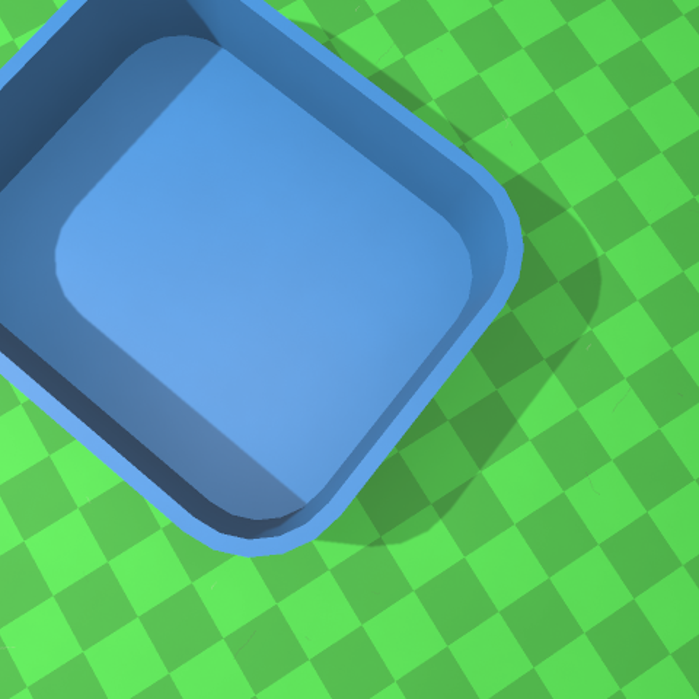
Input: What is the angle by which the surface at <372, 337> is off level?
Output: 0°
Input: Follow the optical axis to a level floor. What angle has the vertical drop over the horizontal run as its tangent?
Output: 80°
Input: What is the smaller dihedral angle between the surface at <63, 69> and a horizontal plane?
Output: 90°
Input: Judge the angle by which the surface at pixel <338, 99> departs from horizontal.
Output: 90°
